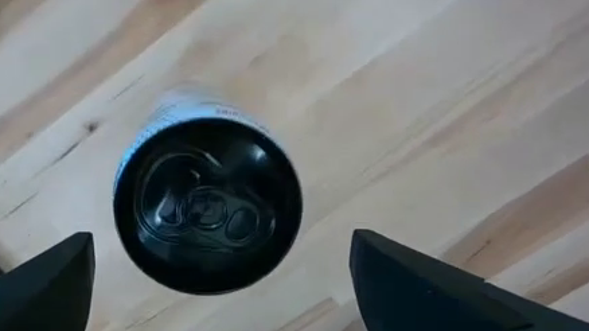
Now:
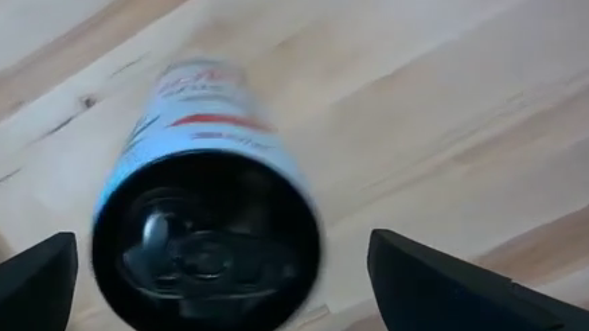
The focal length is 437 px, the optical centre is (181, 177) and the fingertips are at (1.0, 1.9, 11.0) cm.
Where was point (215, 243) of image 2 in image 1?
[214, 197]
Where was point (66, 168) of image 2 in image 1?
[75, 190]
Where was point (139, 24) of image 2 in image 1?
[129, 55]
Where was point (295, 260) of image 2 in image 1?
[279, 216]
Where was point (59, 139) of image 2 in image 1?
[68, 163]
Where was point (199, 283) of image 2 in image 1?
[203, 232]
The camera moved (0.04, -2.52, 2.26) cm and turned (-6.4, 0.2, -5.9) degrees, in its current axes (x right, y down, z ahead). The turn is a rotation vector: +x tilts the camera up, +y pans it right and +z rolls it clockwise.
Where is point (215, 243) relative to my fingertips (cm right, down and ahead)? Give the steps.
Match in image 1: (214, 197)
Lens distortion: small
Corrected for the turn = (214, 197) rotated by (6.4, -0.2, 5.9) degrees = (213, 151)
Disparity in y = 151 - 243 = -92 px
Pixels from centre = 151 - 177 = -26 px
Depth = (focal length * move down - pixels from centre * move ahead) / disparity = (437 * (-2.52) - (-26) * 2.26) / (-92) = (-1101.24 - (-58.76)) / (-92) = -1042.48 / (-92) = 11.3 cm
Right of the camera = (x - centre x) * depth / focal length = (215 - 181) * 11.3 / 437 = 0.9 cm
Down from the camera = (y - centre y) * depth / focal length = (243 - 177) * 11.3 / 437 = 1.7 cm
Offset = (right, down, depth) - fingertips = (0.9, 1.7, 11.3) - (1.0, 1.9, 11.0) = (-0.1, -0.2, 0.3) cm
Between the fingers? yes
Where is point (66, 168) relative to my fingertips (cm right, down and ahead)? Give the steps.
Match in image 1: (75, 190)
Lens distortion: small
Corrected for the turn = (75, 190) rotated by (6.4, -0.2, 5.9) degrees = (75, 130)
Disparity in y = 130 - 168 = -38 px
Pixels from centre = 130 - 177 = -47 px
Depth = (focal length * move down - pixels from centre * move ahead) / disparity = (437 * (-2.52) - (-47) * 2.26) / (-38) = (-1101.24 - (-106.22)) / (-38) = -995.02 / (-38) = 26.2 cm
Right of the camera = (x - centre x) * depth / focal length = (66 - 181) * 26.2 / 437 = -6.9 cm
Down from the camera = (y - centre y) * depth / focal length = (168 - 177) * 26.2 / 437 = -0.5 cm
Offset = (right, down, depth) - fingertips = (-6.9, -0.5, 26.2) - (1.0, 1.9, 11.0) = (-7.9, -2.4, 15.2) cm
Between the fingers? no
